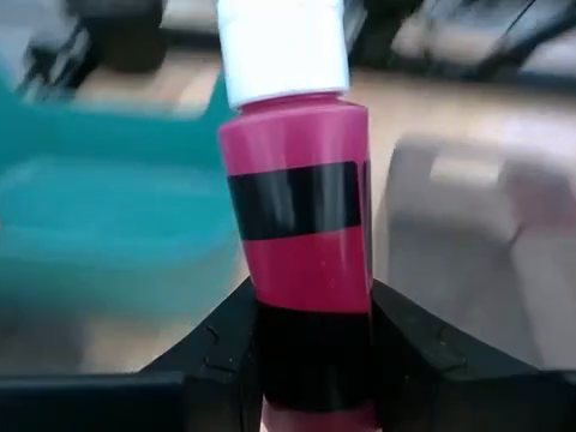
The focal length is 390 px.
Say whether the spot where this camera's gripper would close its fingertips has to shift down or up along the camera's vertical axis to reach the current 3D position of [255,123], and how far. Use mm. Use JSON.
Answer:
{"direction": "up", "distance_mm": 39}

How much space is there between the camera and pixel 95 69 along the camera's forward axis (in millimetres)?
486

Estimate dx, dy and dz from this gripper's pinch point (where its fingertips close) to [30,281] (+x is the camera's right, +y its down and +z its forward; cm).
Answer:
(-15.7, 1.8, 11.0)

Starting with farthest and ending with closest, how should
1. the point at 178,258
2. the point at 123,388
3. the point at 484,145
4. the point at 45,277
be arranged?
the point at 484,145
the point at 45,277
the point at 178,258
the point at 123,388

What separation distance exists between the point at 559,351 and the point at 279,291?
29.4cm

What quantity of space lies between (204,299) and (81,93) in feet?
1.180

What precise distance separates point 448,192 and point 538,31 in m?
0.279

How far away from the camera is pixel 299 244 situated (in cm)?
8.0

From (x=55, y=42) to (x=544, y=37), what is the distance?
0.591 m

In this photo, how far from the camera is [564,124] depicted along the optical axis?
0.498 metres

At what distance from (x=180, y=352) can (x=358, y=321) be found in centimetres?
3.9

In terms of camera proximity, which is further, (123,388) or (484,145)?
(484,145)

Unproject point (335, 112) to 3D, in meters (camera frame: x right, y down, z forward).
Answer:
(0.009, -0.021, 0.078)

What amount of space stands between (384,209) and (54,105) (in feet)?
1.013

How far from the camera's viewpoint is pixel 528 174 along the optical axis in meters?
0.327

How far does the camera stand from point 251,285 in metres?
0.097

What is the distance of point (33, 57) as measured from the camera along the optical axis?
0.463 m

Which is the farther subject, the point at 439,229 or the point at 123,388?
the point at 439,229

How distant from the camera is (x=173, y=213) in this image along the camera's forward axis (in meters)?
0.355

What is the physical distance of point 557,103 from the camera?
52.7cm

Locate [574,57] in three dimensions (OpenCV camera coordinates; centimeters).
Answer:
(42.6, -23.7, 59.6)

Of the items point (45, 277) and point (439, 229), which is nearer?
point (45, 277)

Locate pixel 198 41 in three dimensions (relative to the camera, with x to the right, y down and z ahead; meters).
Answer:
(-0.125, -0.244, 0.538)

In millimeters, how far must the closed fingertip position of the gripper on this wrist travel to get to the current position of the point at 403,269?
246

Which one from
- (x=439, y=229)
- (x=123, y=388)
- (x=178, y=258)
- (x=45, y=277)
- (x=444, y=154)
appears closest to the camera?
(x=123, y=388)

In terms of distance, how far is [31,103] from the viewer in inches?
12.92

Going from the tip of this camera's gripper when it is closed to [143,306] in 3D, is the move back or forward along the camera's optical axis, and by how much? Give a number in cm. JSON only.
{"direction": "forward", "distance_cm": 13.6}
